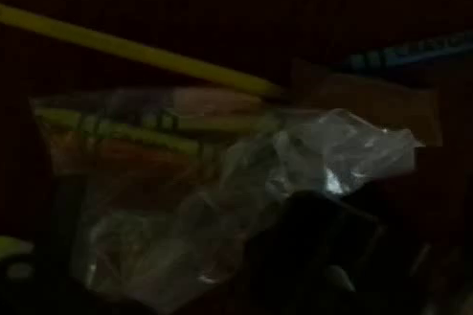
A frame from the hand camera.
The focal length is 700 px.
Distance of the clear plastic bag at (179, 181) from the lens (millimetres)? 281 millimeters
